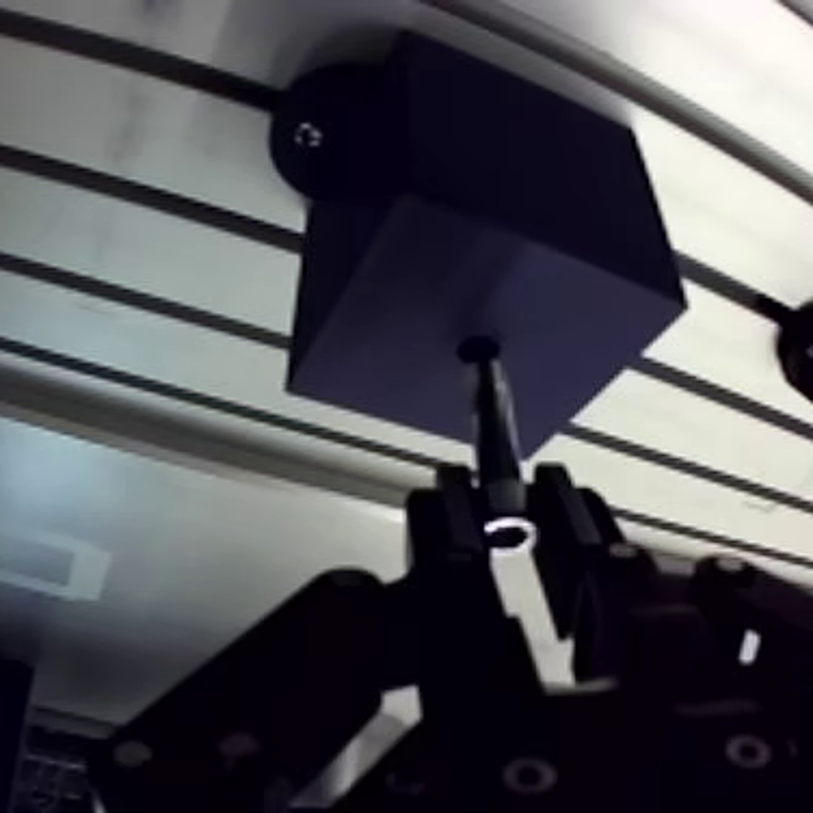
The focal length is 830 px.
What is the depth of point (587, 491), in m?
0.160
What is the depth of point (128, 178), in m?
0.247
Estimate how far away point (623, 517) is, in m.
0.409
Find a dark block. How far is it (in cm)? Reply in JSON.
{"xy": [494, 238], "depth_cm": 16.9}
